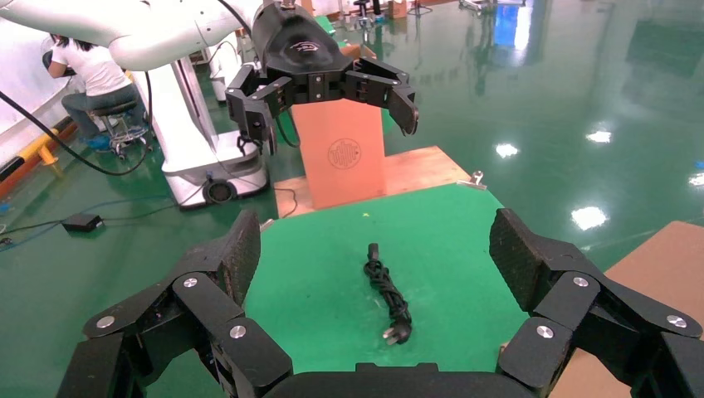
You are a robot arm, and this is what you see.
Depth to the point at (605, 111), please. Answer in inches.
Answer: about 97 inches
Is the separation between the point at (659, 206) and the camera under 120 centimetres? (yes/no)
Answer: no
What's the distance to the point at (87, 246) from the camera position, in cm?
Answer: about 203 centimetres
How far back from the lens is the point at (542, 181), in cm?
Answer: about 191 centimetres
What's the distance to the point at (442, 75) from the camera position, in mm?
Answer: about 3223 millimetres
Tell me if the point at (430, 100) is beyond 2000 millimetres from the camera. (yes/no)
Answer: yes
